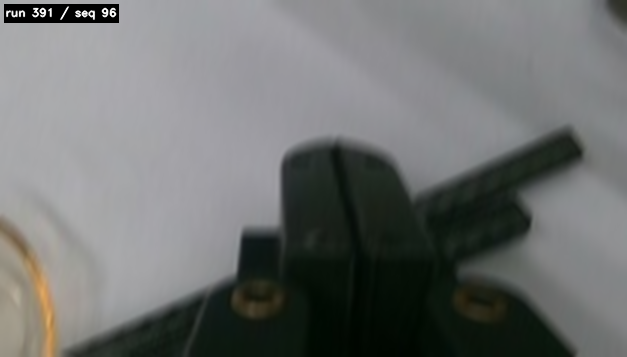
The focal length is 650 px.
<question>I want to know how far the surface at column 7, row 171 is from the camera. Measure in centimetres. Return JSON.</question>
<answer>{"value_cm": 13.2}</answer>
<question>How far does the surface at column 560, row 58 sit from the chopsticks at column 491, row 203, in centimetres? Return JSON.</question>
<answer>{"value_cm": 3.5}</answer>
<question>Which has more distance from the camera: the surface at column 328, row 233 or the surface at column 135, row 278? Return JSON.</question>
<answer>{"value": "surface at column 135, row 278"}</answer>
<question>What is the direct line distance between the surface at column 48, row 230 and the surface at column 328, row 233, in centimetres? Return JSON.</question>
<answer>{"value_cm": 7.3}</answer>
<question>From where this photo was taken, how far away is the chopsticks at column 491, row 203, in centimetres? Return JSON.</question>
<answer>{"value_cm": 12.5}</answer>
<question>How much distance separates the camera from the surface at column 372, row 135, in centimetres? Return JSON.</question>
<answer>{"value_cm": 13.1}</answer>
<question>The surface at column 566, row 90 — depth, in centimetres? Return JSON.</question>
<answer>{"value_cm": 13.2}</answer>
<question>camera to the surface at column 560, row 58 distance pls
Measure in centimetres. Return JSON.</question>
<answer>{"value_cm": 13.5}</answer>
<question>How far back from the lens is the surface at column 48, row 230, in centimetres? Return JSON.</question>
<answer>{"value_cm": 12.7}</answer>
